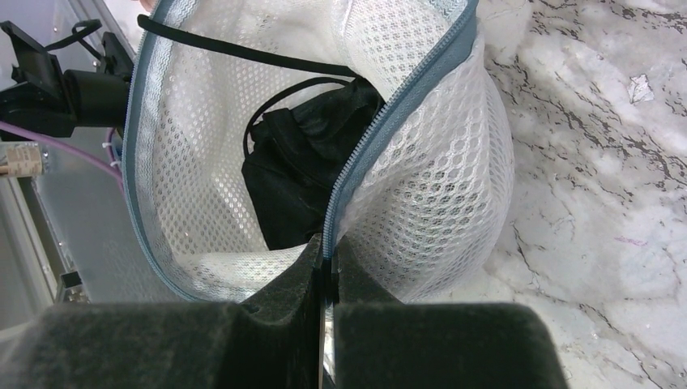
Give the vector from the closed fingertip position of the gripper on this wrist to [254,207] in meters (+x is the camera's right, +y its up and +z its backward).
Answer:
(-0.049, 0.012, -0.067)

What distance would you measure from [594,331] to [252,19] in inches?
9.32

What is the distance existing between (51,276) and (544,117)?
7.386 feet

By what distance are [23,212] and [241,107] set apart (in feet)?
7.671

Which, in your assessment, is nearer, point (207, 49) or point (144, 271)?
point (207, 49)

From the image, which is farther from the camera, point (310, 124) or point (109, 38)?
point (109, 38)

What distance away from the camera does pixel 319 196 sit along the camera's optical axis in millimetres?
222

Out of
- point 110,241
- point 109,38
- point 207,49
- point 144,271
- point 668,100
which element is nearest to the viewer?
point 668,100

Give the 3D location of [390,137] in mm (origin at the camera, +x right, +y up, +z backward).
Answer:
(15, 20, -121)

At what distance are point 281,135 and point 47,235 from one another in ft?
7.367

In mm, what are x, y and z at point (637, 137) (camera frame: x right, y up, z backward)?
(125, 26, -149)

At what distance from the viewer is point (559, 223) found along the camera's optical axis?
172 millimetres

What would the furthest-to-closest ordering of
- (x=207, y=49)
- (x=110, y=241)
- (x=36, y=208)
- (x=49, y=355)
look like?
1. (x=36, y=208)
2. (x=110, y=241)
3. (x=207, y=49)
4. (x=49, y=355)

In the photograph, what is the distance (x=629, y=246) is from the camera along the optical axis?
6.14 inches

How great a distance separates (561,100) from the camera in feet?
0.538

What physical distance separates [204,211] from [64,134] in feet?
0.961

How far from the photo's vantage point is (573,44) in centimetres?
15.8

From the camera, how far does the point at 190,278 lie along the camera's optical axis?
172 mm

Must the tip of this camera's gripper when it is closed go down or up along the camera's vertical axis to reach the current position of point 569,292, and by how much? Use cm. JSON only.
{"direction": "down", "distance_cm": 3.0}

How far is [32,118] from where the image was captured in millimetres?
339

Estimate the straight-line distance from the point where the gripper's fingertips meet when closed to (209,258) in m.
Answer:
0.074

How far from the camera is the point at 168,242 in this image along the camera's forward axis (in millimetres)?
181

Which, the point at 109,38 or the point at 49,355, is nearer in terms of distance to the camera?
the point at 49,355

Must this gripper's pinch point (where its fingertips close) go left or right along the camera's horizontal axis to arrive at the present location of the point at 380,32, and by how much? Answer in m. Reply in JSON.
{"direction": "right", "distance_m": 0.022}

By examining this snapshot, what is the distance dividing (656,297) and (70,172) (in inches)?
31.77

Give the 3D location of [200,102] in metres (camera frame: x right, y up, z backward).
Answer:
(-0.081, 0.053, -0.194)

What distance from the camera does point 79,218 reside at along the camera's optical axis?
643 millimetres
